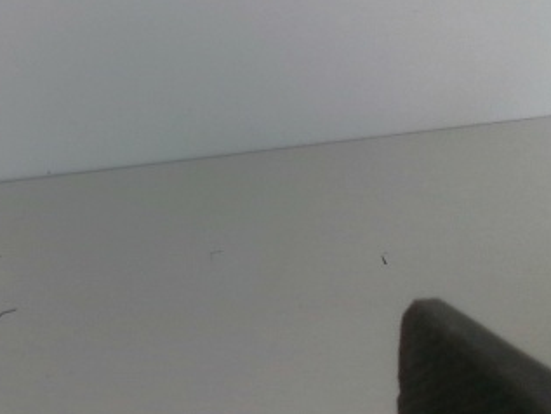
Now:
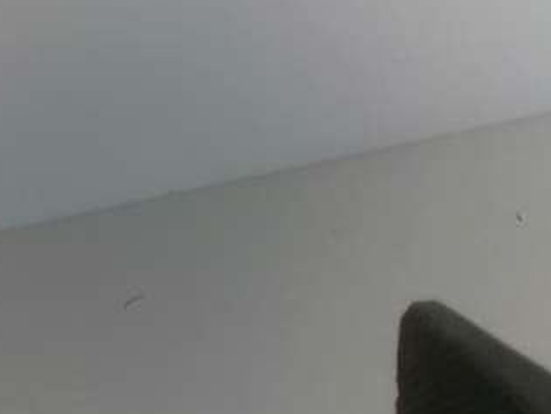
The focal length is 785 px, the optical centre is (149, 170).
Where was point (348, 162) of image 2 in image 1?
[229, 157]
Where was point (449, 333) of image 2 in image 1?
on the gripper
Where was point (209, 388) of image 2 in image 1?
out of view
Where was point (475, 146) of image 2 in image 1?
[350, 157]
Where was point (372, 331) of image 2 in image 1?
[239, 379]
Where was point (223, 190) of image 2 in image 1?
[102, 173]
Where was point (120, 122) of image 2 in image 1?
[0, 100]
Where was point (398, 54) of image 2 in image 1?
[292, 62]
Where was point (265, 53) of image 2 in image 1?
[160, 46]
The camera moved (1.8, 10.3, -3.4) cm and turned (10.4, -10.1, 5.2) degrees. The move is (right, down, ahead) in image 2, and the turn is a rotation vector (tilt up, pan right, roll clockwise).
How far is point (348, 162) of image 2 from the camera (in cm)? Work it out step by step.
Match in image 1: (229, 157)
Lens distortion: small
Corrected for the turn = (229, 157) rotated by (-10.4, 10.1, -5.2) degrees = (380, 289)
Disparity in y = 289 - 162 = 127 px
Pixels from centre = 289 - 170 = 119 px
Depth = (focal length * move down - pixels from centre * move ahead) / disparity = (785 * 10.3 - 119 * (-3.4)) / 127 = (8085.5 - (-404.6)) / 127 = 8490.1 / 127 = 66.9 cm
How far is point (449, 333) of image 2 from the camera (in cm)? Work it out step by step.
Match in image 1: it moves with the camera, so can't triangulate
Depth by eye ≈ 10.2 cm
